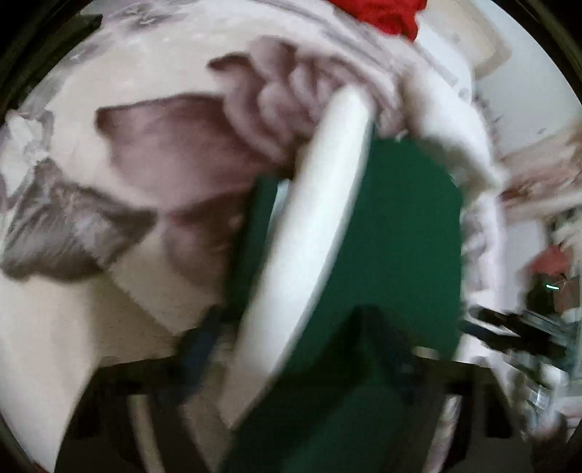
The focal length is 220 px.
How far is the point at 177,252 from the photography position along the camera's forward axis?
5.30 inches

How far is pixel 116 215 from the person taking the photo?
119 millimetres

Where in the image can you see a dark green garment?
(396, 233)

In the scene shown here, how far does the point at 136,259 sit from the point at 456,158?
1.420 ft

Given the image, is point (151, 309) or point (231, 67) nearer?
point (151, 309)

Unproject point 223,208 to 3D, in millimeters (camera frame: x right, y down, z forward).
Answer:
(-48, -27, 152)

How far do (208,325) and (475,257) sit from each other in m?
0.508

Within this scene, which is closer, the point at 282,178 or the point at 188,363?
the point at 188,363

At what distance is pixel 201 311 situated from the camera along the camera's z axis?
0.136m

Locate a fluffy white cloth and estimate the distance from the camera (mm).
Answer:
[451, 120], 245 mm

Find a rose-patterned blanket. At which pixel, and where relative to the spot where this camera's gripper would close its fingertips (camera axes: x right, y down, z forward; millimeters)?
(174, 170), offset (-85, -90, 10)

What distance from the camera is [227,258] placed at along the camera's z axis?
0.149 meters

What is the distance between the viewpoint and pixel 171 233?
135 mm

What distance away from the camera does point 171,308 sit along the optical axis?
128 mm

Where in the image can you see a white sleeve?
(312, 254)

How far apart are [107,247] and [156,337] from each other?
0.218ft

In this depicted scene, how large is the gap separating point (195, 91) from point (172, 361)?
0.686 feet

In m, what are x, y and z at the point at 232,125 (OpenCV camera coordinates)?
(-0.049, -0.101, 0.164)

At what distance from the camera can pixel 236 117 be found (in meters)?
0.166

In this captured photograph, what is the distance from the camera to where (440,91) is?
26.3cm

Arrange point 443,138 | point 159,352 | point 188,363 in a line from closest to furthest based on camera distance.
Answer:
point 188,363 < point 159,352 < point 443,138
